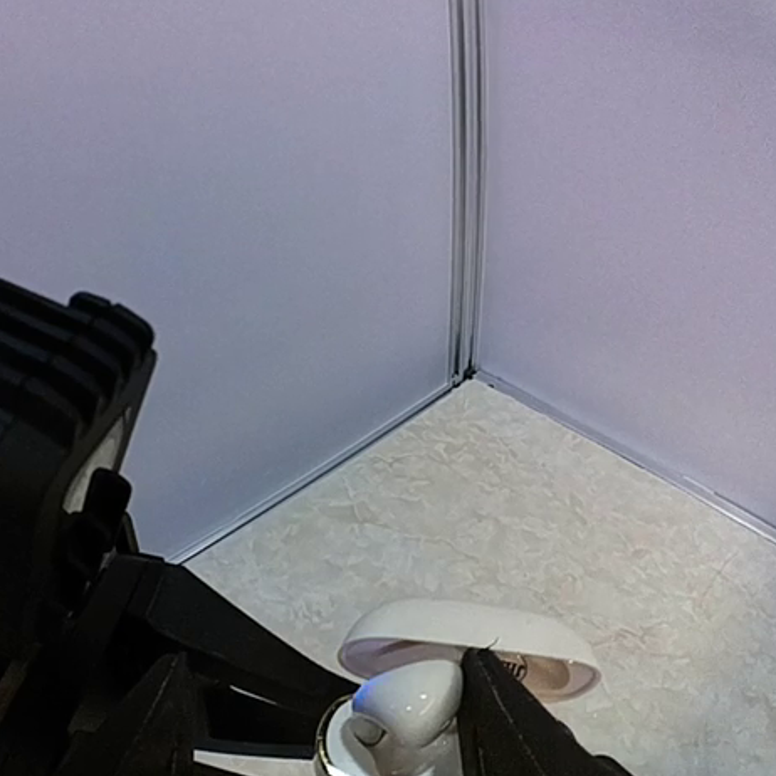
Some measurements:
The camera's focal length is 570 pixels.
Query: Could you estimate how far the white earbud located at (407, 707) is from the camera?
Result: around 8.5 cm
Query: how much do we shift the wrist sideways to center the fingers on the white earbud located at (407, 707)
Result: right 1.4 cm
